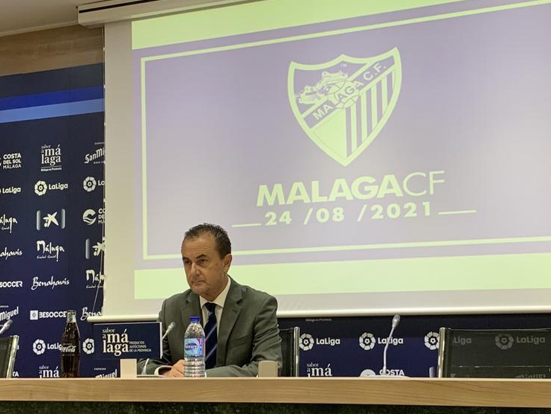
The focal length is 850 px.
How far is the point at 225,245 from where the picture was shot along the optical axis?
3715 millimetres

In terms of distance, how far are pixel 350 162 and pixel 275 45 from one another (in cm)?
83

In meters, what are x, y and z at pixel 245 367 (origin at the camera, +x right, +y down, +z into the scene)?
(-0.11, 0.61, 3.23)

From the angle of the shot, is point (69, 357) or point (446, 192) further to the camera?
point (446, 192)

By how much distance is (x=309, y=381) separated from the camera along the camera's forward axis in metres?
2.12

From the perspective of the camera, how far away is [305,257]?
4713 mm

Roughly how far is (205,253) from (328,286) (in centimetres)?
119

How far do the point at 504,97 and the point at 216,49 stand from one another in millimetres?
1695

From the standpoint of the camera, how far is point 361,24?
4752mm

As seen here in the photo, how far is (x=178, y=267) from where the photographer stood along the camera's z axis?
496cm

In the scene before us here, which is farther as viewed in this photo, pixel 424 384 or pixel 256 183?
pixel 256 183

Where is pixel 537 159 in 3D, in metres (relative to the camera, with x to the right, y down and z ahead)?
(1.31, -0.24, 4.31)

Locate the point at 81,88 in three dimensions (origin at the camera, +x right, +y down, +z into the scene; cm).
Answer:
(-125, -76, 551)

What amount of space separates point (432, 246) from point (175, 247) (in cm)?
150

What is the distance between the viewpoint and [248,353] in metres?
3.49

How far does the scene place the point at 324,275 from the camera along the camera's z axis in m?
4.66

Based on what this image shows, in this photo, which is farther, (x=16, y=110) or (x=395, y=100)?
(x=16, y=110)

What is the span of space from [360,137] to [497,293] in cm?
111

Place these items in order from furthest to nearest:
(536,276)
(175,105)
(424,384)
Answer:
(175,105)
(536,276)
(424,384)

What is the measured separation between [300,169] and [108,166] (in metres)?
1.24

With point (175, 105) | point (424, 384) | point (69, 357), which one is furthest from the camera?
point (175, 105)

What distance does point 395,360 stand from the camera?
456cm

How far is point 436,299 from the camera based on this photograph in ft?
14.4
